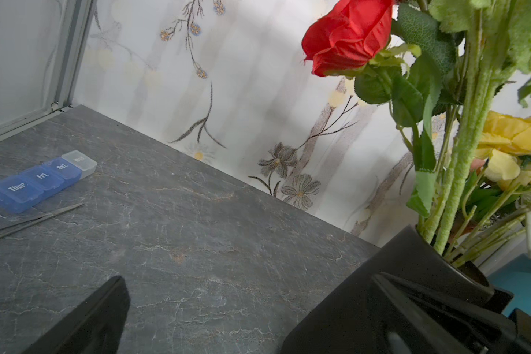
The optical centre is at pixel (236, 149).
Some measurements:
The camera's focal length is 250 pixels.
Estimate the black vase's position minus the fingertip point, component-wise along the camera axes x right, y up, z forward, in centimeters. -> (8.2, -12.4, 14.0)
